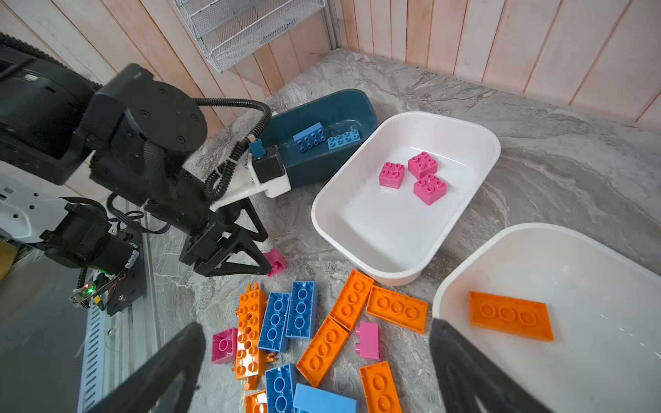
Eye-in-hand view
On which side of the pink lego at pixel x=368, y=349, left or right as the camera sees it, should a brace go so it doesn't tip when the gripper pulls it sideways?
left
If the orange brick at pixel x=354, y=294 slid into the orange lego at pixel x=520, y=317, which way would the orange lego at pixel x=520, y=317 get knocked from the camera's view, right or left?
right
Would shifting the gripper to the left, as the camera sees it, shrink its sideways misalignment with the orange lego at pixel x=520, y=317?
no
